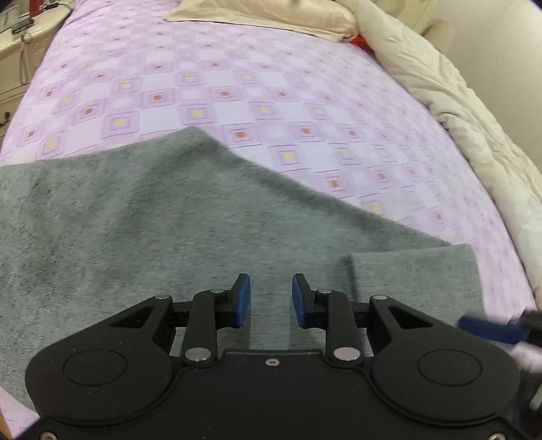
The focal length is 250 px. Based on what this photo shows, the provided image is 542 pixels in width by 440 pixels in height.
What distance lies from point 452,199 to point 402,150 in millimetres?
130

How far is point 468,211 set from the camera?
1.242 ft

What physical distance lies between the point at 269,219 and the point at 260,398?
170 millimetres

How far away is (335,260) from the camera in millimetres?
215

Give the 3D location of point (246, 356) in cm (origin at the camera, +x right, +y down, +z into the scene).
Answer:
(-0.7, 3.6, 6.1)

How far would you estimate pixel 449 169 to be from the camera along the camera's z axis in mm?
437

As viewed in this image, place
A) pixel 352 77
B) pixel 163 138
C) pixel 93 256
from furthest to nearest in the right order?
pixel 352 77 > pixel 163 138 > pixel 93 256

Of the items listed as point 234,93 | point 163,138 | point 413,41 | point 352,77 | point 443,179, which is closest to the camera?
point 163,138

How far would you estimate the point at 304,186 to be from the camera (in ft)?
0.77

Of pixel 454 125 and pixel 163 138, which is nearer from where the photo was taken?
pixel 163 138

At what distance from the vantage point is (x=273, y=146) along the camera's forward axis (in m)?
0.27

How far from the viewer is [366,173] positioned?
30.1 cm

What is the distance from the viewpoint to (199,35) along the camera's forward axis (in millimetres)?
382

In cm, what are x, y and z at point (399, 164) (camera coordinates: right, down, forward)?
(19.4, -8.7, 35.0)

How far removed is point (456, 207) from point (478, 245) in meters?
0.08

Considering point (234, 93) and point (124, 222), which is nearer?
point (124, 222)

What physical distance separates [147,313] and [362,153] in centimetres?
32.1

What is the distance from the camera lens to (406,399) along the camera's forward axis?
0.04 meters

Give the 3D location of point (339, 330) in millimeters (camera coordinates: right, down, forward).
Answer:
(20, 33, 70)

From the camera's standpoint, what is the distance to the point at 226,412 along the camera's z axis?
4.1 centimetres

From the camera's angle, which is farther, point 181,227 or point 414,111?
point 414,111

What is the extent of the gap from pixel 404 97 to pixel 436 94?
139mm

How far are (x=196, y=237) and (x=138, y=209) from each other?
0.05 meters
